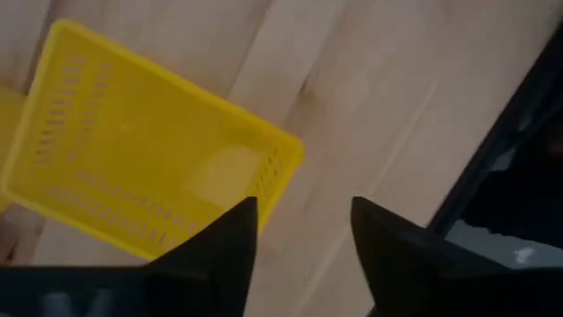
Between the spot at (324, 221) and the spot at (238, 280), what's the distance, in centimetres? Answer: 18.8 centimeters
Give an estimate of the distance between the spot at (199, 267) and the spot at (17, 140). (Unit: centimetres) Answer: 18.1 centimeters
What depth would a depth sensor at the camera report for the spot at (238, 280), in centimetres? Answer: 7.6 centimeters
